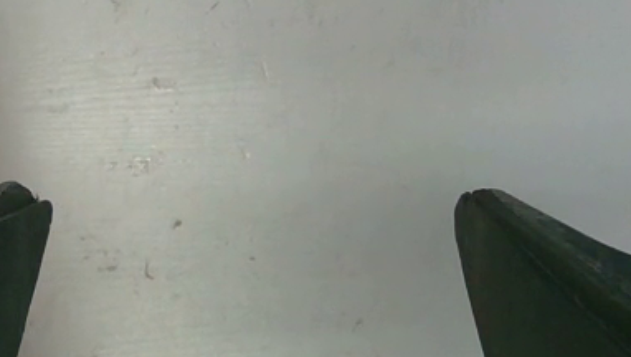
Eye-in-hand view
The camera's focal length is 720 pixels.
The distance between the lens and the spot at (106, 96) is 365mm.
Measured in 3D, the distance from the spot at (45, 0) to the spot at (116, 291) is 156mm.
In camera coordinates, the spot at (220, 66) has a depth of 368mm.
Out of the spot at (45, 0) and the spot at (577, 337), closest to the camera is the spot at (577, 337).
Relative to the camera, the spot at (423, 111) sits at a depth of 377mm.
